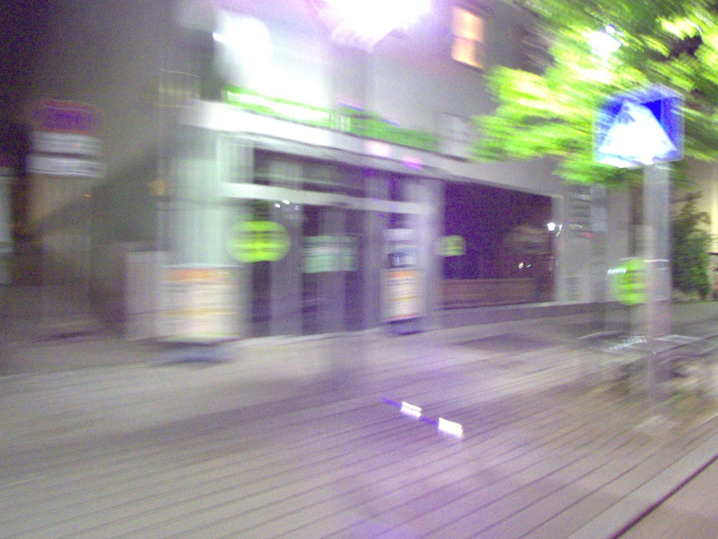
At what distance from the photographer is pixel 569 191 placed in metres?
12.4

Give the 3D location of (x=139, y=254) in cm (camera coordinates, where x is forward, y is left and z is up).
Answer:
(722, 309, 21)

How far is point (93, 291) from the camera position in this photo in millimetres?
10404

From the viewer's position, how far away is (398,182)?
10451mm

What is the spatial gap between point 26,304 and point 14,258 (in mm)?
8150

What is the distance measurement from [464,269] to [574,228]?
6.06 metres

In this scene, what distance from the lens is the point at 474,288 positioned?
10.6 metres

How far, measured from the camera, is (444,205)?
644 inches

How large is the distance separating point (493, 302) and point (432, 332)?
2.58 meters

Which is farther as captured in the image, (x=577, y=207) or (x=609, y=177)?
(x=577, y=207)

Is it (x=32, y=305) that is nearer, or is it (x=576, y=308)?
(x=32, y=305)

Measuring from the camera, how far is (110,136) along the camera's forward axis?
1060cm

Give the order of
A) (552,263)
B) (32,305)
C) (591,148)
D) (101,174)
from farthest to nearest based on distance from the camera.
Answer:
(552,263) → (101,174) → (32,305) → (591,148)

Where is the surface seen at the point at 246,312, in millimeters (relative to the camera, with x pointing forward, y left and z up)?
(13060, 2865, -1076)

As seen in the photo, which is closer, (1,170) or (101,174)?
(101,174)

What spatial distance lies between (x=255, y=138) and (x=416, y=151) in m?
3.50

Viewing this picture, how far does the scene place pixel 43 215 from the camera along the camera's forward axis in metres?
19.7

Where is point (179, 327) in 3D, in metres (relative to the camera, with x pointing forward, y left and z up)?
(6.38, 2.24, -0.69)

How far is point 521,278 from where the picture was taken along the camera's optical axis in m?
11.5

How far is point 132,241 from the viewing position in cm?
782

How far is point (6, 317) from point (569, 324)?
10099 mm

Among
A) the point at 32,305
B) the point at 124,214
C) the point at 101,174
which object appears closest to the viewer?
the point at 32,305

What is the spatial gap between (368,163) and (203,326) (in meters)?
3.26
